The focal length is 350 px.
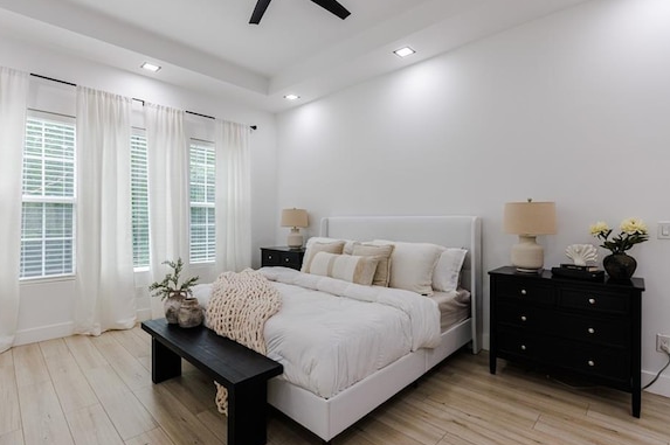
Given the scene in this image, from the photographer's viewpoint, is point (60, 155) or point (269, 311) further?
point (60, 155)

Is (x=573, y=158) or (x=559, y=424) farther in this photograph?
(x=573, y=158)

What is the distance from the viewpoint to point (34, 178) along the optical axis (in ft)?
10.8

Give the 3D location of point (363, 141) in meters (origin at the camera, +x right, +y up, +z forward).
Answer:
(0.34, 0.97, 4.18)

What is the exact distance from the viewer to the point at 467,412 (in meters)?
2.18

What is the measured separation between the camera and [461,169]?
3366 mm

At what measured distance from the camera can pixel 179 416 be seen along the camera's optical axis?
2.09m

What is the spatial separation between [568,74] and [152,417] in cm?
385

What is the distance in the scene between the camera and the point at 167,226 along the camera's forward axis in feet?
13.5

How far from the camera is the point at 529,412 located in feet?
7.18

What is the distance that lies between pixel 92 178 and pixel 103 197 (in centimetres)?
22

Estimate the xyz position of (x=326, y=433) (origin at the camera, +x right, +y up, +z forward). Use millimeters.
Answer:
(-41, -1039, 1700)

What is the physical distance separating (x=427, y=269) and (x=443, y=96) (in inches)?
69.5

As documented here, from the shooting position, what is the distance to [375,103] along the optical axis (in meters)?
4.03

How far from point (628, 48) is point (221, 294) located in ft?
11.3

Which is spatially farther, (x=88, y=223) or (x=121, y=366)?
(x=88, y=223)

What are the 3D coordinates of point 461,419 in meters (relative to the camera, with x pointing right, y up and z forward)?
(0.76, -1.19, 2.11)

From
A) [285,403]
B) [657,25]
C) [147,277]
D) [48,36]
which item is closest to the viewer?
[285,403]

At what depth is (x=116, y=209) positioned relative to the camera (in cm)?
369

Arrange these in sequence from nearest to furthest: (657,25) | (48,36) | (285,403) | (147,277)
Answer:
1. (285,403)
2. (657,25)
3. (48,36)
4. (147,277)

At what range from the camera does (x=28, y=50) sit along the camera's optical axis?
321 centimetres

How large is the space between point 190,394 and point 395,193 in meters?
2.70

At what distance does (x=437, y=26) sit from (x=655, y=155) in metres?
1.89
